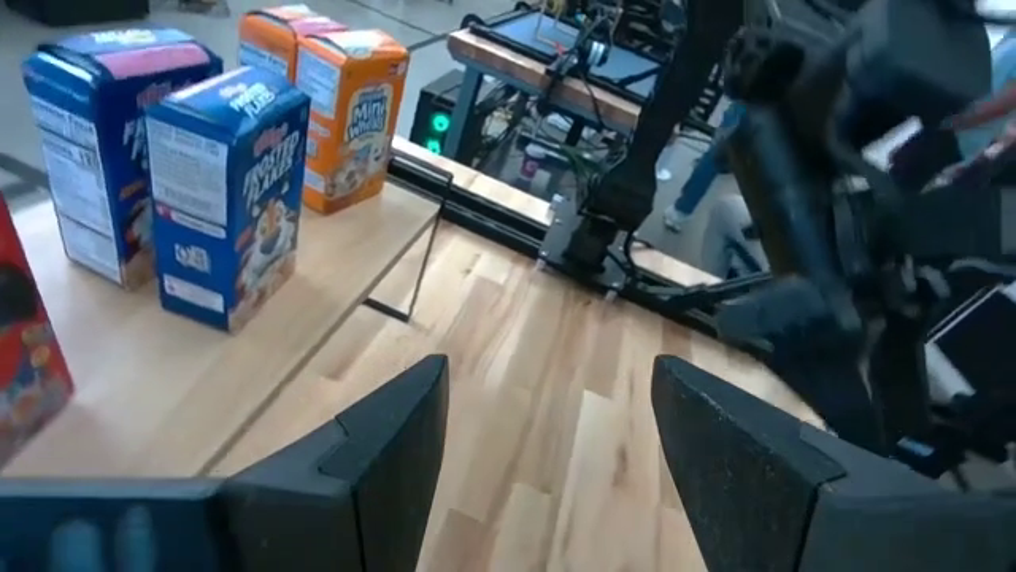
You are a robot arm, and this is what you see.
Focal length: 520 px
**Would lifting the blue cereal box @ 227,127 straight up in the picture leave it on the left side of the image?**
Yes.

**Does dragging the orange box @ 273,26 rightward take it away from the middle of the image?**
No.

